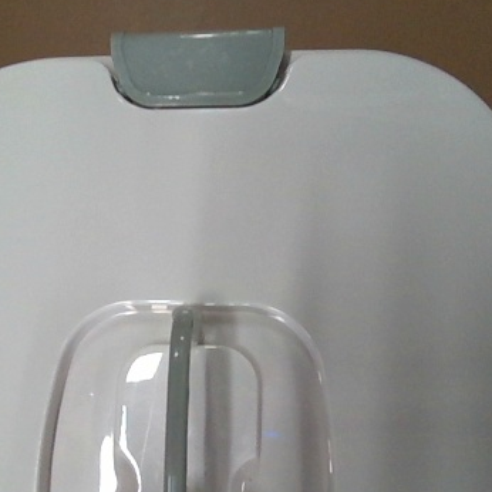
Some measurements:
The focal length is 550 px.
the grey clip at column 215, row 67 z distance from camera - 19.7 cm.
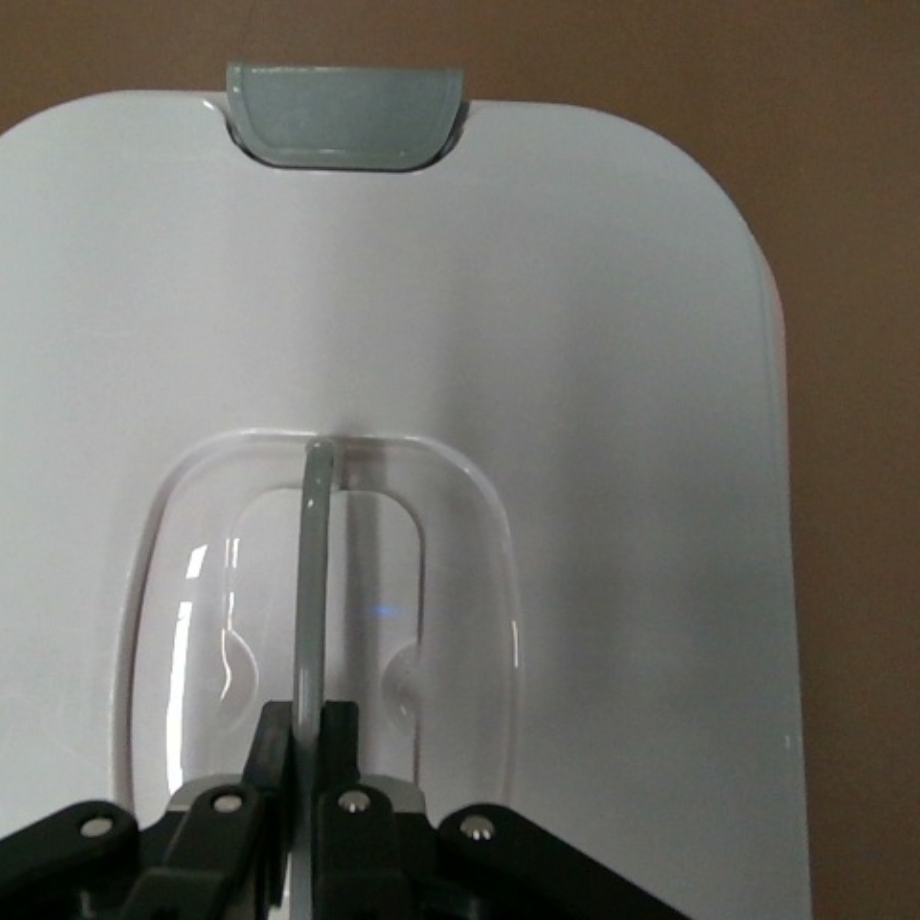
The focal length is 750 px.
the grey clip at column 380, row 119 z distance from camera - 20.1 cm.
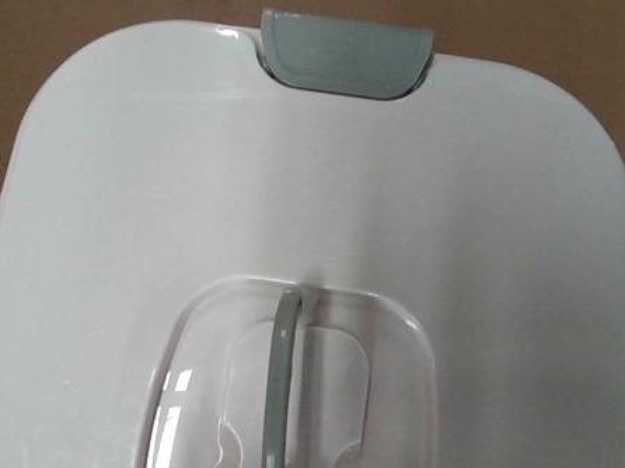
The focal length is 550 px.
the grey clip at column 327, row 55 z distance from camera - 19.8 cm.
